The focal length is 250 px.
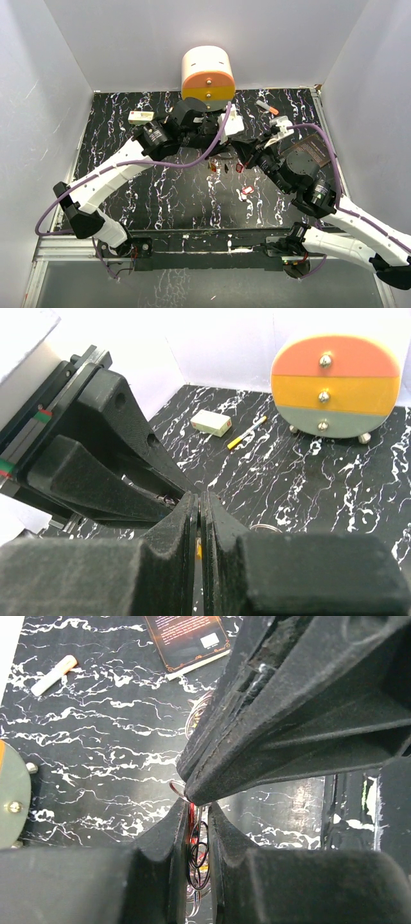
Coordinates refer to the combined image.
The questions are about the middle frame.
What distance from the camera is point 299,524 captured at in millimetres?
478

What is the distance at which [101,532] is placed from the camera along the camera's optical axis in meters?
0.63

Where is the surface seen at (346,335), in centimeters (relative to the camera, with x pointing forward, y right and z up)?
(40.0, 22.4, 20.7)

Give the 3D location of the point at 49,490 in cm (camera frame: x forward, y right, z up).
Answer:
(9.3, -5.8, -1.0)

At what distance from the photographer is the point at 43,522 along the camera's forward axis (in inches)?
28.62

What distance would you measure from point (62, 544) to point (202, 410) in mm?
752

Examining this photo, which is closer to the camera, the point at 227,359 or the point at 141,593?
the point at 141,593

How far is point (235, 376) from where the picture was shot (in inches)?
32.72

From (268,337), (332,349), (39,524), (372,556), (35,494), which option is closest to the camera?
(372,556)

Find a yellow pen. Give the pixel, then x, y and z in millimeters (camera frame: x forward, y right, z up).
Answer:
[247,432], at (689, 113, 88)

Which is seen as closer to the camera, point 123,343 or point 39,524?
point 39,524

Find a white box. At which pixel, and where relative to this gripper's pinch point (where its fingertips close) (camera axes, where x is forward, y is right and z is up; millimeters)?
(211, 422), offset (567, 24, 135)

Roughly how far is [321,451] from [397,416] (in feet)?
0.61

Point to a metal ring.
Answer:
(264, 528)

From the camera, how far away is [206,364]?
0.87 meters

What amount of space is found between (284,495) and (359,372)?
26.4 centimetres

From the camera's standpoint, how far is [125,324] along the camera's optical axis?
76.8 cm

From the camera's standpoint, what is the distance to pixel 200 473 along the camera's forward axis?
649 mm

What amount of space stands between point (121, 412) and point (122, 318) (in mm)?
793

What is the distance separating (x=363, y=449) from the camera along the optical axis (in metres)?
0.54
